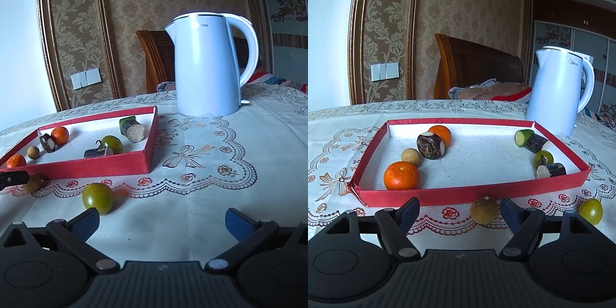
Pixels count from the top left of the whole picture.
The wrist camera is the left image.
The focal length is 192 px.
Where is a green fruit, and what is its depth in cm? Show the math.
Position in the image: (97, 198)
Edges: (82, 191), (113, 204)
Span in the image = sqrt((113 - 82)^2 + (204 - 191)^2) = 34 px
True span: about 3.4 cm
Distance from the camera = focal length * true span / span in the image = 192 * 3.4 / 34 = 19.2 cm
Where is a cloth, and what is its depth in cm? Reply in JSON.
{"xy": [258, 164], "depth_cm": 22.5}
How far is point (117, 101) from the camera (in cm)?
63.9
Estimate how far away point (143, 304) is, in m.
0.039
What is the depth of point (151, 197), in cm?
20.4
